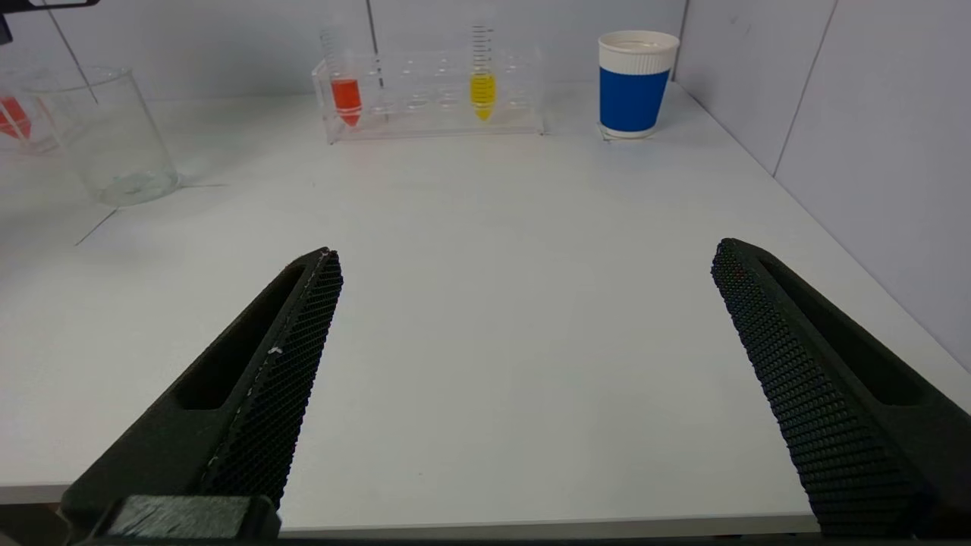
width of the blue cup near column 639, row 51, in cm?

About 6.3 centimeters, judging by the image.

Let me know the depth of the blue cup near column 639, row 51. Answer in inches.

I'd say 17.9 inches.

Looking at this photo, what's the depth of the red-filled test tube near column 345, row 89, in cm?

Looks like 51.6 centimeters.

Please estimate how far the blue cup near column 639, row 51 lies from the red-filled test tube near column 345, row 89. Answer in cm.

The distance is about 29.6 centimeters.

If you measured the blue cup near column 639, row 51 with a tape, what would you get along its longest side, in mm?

Probably 108 millimeters.

